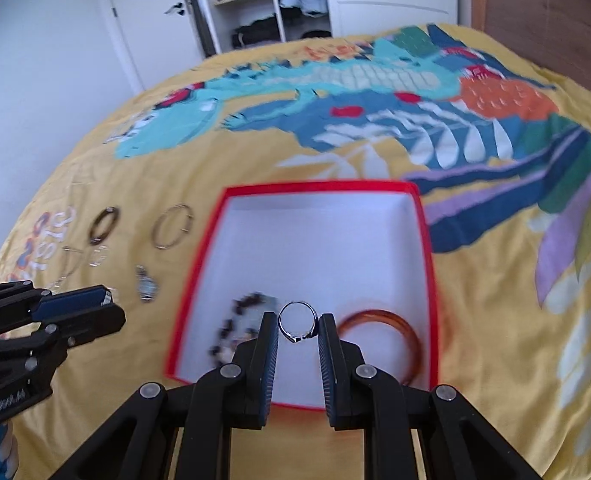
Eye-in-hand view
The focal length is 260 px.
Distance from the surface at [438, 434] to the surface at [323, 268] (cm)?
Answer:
~19.9 cm
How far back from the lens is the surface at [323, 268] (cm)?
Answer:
~24.6 cm
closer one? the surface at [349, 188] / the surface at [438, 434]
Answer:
the surface at [438, 434]
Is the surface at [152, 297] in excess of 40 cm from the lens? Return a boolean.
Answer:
false
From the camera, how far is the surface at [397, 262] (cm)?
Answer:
~23.4 cm
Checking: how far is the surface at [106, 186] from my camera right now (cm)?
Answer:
~44.1 cm
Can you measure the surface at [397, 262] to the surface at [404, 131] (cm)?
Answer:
~23.4 cm
